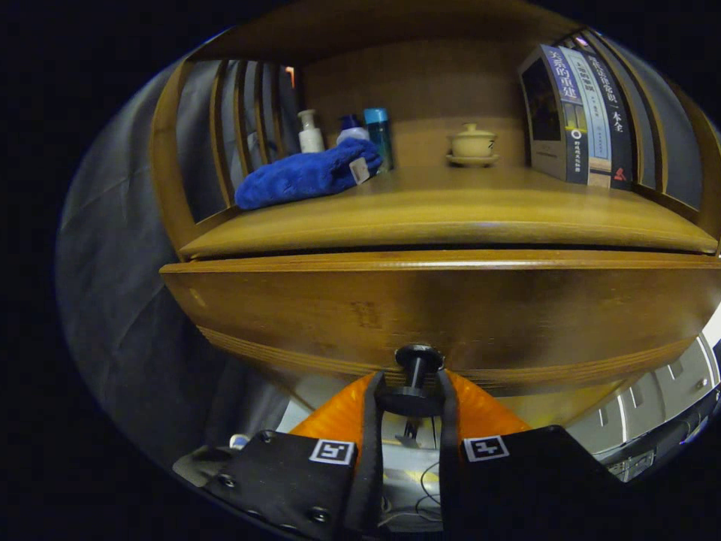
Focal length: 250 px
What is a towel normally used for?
Drying things
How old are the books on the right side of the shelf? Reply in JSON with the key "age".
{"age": "can't tell from the photo"}
Is the camera more than 9 cm away from the point at (463, 214)?
yes
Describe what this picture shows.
A gripper with black and orange fingers is at the knob of a wooden drawer, below a shelf holding a blue towel, some bottles, a lidded cup and several books.
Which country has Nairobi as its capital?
Kenya
Of the saucer at (472, 160) and the folded blue towel at (306, 174), is the latter farther from the camera?
no
